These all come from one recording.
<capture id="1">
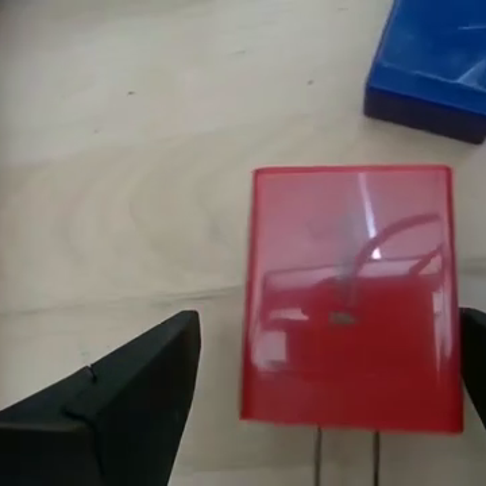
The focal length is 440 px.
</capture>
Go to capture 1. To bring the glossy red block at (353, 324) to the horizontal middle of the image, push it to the left.
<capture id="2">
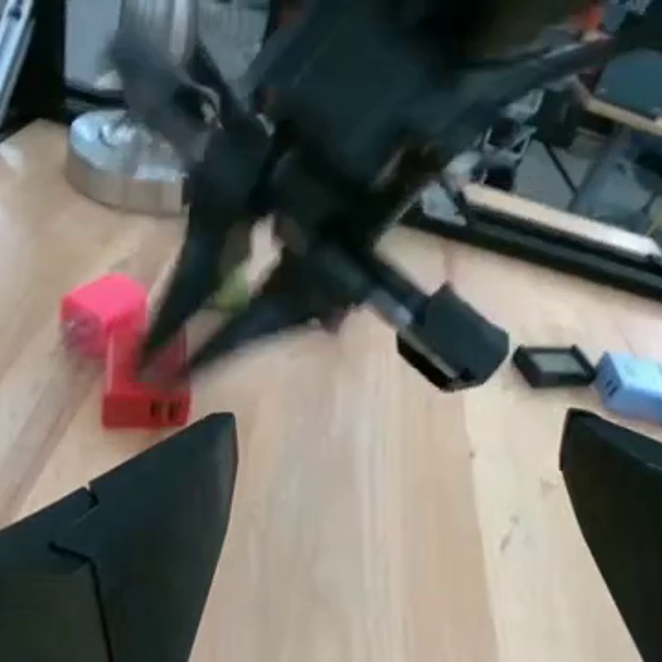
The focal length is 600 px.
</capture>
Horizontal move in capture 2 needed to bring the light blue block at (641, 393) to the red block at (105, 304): left.
